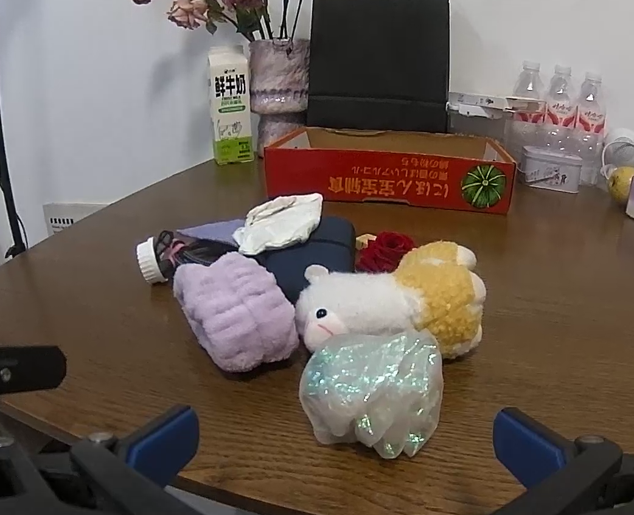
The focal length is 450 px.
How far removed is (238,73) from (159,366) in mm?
668

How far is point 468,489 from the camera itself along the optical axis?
18.3 cm

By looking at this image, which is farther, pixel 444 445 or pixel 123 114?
pixel 123 114

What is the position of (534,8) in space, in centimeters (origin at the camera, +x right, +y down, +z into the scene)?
(39.9, -48.9, 69.6)

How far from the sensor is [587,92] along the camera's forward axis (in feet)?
2.302

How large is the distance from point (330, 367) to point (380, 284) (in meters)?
0.084

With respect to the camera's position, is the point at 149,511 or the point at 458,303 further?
the point at 458,303

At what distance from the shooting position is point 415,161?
1.796ft

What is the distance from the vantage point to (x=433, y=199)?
1.848 feet

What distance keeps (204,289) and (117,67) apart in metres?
1.040

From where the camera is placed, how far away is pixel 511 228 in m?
0.505

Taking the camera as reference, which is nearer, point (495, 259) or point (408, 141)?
point (495, 259)

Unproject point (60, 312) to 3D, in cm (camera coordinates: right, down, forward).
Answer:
(-22.4, 4.2, 34.7)

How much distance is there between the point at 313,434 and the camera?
0.222 metres

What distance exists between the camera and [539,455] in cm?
9.2

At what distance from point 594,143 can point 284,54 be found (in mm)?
595

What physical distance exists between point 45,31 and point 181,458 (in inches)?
56.81

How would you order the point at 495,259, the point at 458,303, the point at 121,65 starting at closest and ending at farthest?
the point at 458,303
the point at 495,259
the point at 121,65

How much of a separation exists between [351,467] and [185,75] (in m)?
1.009

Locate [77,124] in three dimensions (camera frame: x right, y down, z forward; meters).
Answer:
(-0.694, -0.399, 1.143)

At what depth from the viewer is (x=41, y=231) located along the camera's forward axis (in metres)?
1.363

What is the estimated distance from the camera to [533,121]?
0.737 meters

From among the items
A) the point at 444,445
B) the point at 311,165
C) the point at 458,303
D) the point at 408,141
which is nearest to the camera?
the point at 444,445
